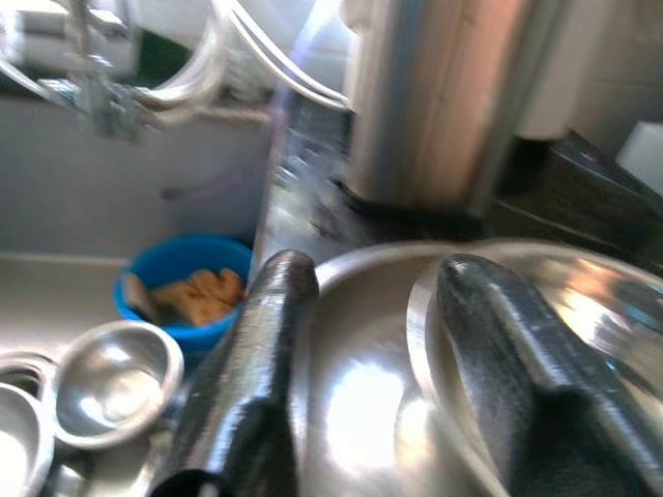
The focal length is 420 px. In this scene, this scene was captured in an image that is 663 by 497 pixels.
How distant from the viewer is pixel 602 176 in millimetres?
394

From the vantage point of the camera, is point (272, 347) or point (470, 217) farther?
point (470, 217)

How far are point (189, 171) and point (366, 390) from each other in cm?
38.3

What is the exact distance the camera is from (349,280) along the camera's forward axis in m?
0.195

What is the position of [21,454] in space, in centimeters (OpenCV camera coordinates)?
(-26.9, 18.6, 36.5)

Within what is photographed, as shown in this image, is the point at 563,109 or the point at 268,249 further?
the point at 563,109

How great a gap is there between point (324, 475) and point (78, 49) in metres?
0.292

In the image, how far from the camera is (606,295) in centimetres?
19.4

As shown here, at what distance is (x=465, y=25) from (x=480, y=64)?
23 millimetres

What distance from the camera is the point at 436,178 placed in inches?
10.95

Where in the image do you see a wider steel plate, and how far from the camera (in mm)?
[352,405], 172 mm

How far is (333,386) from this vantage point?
0.178 meters

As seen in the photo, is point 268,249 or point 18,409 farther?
point 18,409

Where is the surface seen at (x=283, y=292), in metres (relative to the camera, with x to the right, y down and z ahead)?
(-0.008, 0.009, 0.076)

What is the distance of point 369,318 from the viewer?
0.202 metres

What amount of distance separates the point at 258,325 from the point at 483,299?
4.0cm

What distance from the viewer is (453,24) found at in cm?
22.3

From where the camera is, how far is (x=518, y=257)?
18.9 cm
